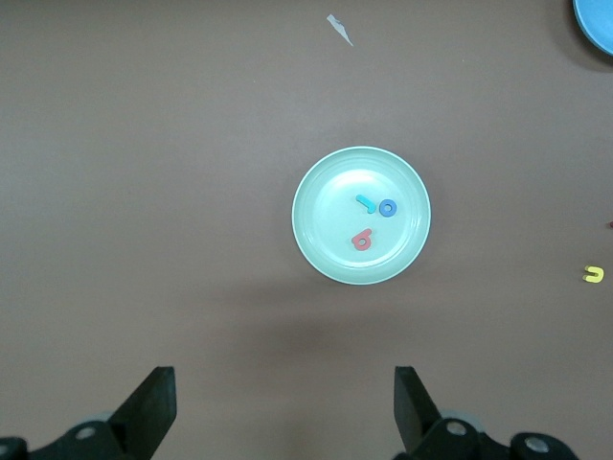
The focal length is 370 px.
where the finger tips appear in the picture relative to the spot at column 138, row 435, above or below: Above.
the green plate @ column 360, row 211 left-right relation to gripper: Right.
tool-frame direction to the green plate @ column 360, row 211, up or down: Up.
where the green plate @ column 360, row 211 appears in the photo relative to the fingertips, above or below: Above.
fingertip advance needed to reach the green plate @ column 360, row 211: 15.3 inches.
